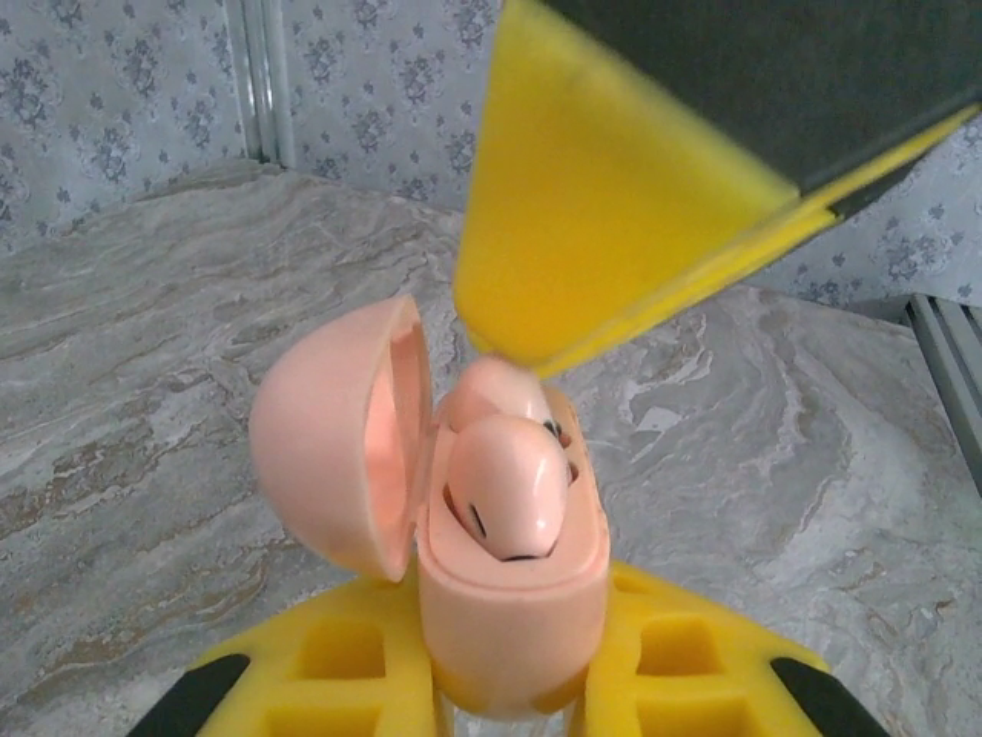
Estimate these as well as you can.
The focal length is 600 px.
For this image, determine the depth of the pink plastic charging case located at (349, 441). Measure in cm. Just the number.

5.3

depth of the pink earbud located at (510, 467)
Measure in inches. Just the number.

2.3

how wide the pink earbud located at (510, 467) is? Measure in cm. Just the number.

1.2

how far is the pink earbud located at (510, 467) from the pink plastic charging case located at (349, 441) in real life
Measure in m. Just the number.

0.016

